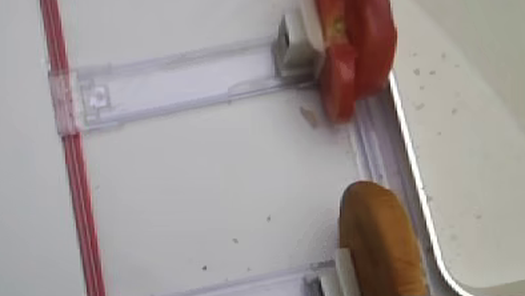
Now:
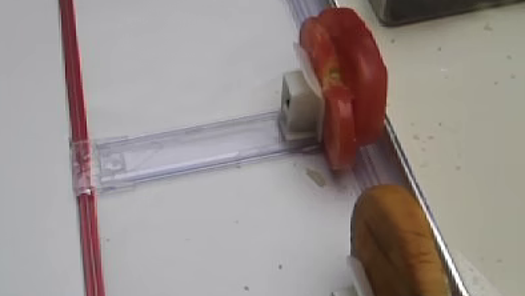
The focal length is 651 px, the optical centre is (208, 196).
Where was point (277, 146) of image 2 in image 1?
[271, 80]
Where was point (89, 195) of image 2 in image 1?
[75, 135]
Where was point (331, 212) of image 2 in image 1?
[323, 158]
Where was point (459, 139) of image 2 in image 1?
[460, 76]
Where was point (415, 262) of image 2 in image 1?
[402, 288]
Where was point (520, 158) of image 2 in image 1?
[519, 101]
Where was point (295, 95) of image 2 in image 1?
[294, 41]
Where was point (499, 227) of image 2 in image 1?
[485, 180]
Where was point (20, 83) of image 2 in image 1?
out of view
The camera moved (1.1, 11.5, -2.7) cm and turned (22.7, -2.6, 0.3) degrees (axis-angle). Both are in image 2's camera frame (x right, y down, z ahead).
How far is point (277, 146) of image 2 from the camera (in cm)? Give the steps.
Same point in image 1: (271, 80)
Lens distortion: small
Without the rotation = (271, 80) rotated by (-22.7, 2.6, -0.3) degrees = (302, 341)
Disparity in y = 341 - 146 = 195 px
Pixels from centre = 341 - 196 = 145 px
Depth = (focal length · move down - pixels from centre · move ahead) / disparity = (651 · 11.5 - 145 · (-2.7)) / 195 = (7486.5 - (-391.5)) / 195 = 7878 / 195 = 40.4 cm
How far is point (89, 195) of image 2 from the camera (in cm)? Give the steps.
Same point in image 1: (75, 135)
Lens distortion: small
Without the rotation = (75, 135) rotated by (-22.7, 2.6, -0.3) degrees = (101, 399)
Disparity in y = 399 - 195 = 204 px
Pixels from centre = 399 - 196 = 203 px
Depth = (focal length · move down - pixels from centre · move ahead) / disparity = (651 · 11.5 - 203 · (-2.7)) / 204 = (7486.5 - (-548.1)) / 204 = 8034.6 / 204 = 39.4 cm
